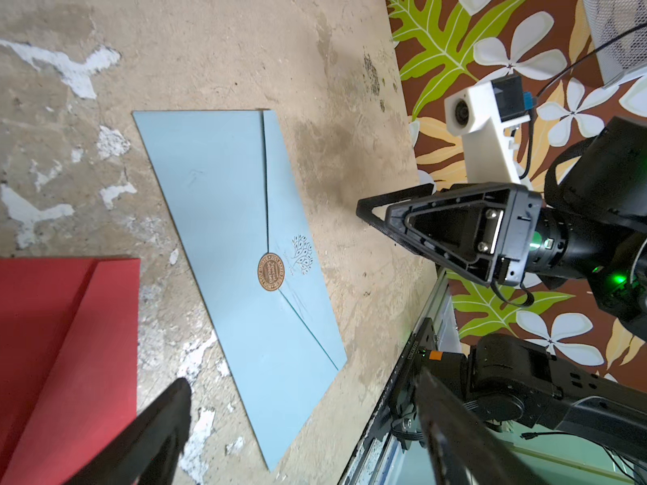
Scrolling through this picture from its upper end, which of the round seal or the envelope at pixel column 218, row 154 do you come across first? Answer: The envelope.
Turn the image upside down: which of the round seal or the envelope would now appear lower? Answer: The envelope.
